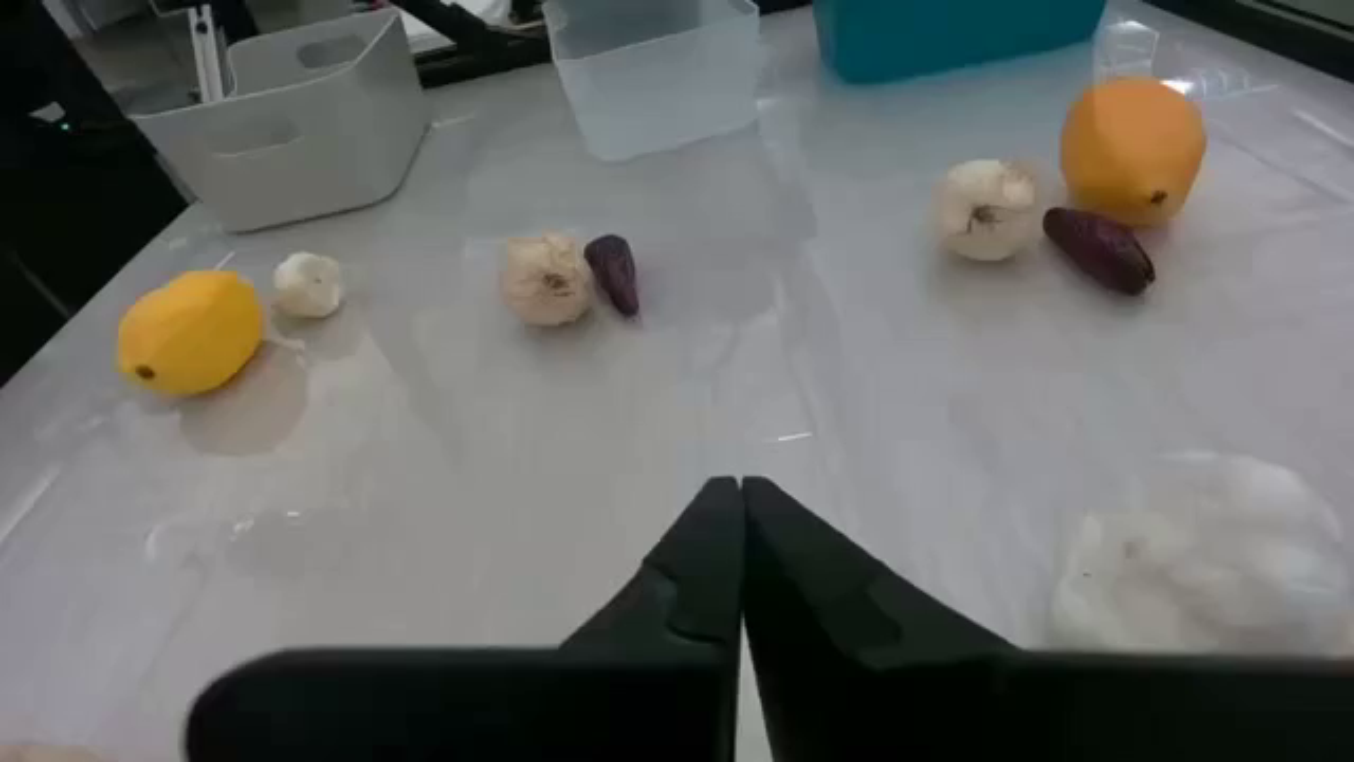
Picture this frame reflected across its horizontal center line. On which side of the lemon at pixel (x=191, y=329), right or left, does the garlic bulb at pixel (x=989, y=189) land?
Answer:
right
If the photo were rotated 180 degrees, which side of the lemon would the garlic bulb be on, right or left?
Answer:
left
